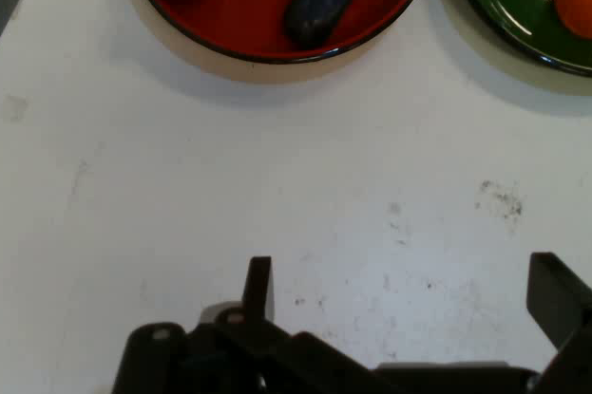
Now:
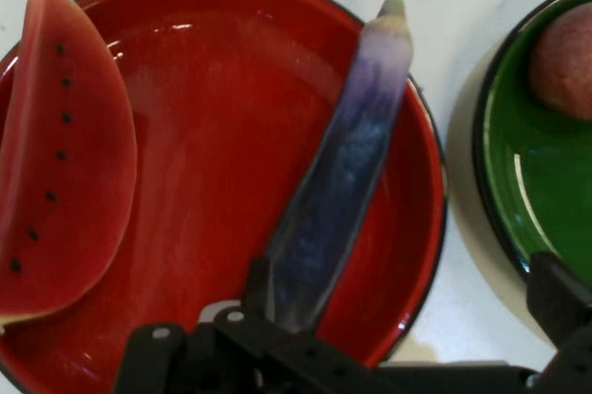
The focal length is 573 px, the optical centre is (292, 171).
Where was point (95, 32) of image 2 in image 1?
out of view
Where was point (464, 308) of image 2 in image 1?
[434, 32]
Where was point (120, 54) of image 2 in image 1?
out of view
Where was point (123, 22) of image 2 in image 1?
out of view
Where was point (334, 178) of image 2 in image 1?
out of view
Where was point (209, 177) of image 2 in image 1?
out of view
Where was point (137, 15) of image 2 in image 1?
out of view
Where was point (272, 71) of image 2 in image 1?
out of view
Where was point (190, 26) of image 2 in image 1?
out of view
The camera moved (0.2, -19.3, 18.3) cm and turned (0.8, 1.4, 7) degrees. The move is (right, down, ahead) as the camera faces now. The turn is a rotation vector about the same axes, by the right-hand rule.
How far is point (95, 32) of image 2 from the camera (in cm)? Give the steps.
Same point in image 1: out of view, so can't triangulate
Depth by eye: about 28.9 cm
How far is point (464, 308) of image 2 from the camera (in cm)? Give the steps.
Same point in image 1: (434, 32)
Lens distortion: small
With the camera's turn undone = (434, 32) rotated by (-0.8, -1.4, -7) degrees = (401, 26)
Disparity in y = 26 - 308 = -282 px
Pixels from centre = 26 - 171 = -145 px
Depth = (focal length * move down - pixels from centre * move ahead) / disparity = (573 * (-19.3) - (-145) * 18.3) / (-282) = (-11058.9 - (-2653.5)) / (-282) = -8405.4 / (-282) = 29.8 cm
